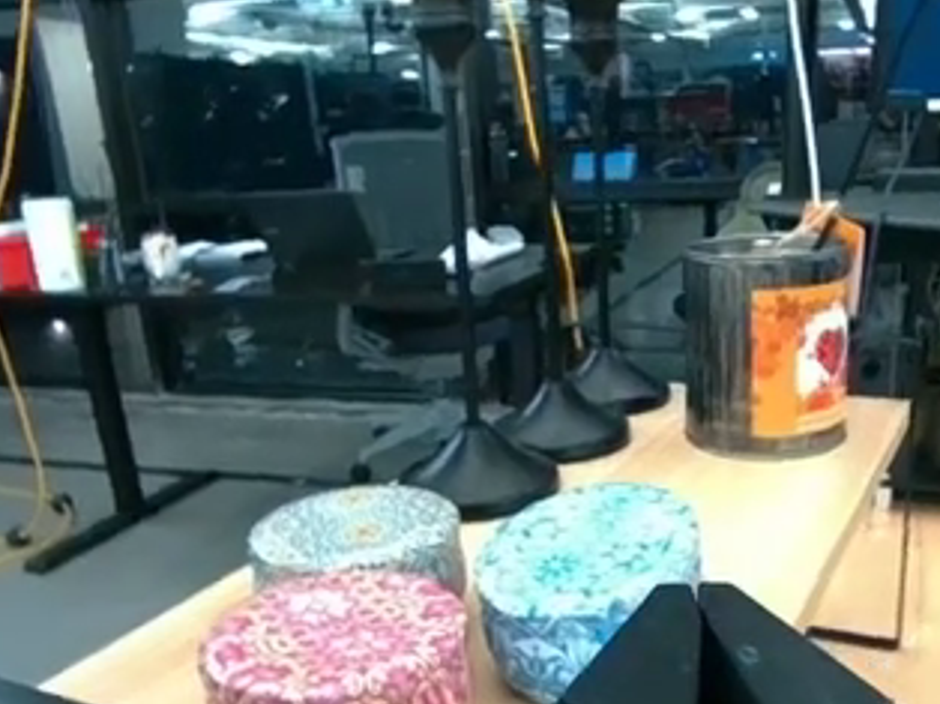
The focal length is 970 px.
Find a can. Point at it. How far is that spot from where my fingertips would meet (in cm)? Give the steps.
Where the fingertips would meet: at (688, 626), depth ~ 11.0 cm
Can: at (764, 286), depth ~ 41.4 cm
Ahead = object depth - fingertip depth = 41.4 - 11.0 = 30.4 cm
Right of the fingertips ~ 6.1 cm
Down from the fingertips ~ -9.2 cm
Distance = sqrt(ahead**2 + right**2 + down**2) = sqrt(30.4**2 + 6.1**2 + (-9.2)**2) = 32.3 cm
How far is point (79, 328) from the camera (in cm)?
260.2
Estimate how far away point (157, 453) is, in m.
3.43
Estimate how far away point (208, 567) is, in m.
2.56
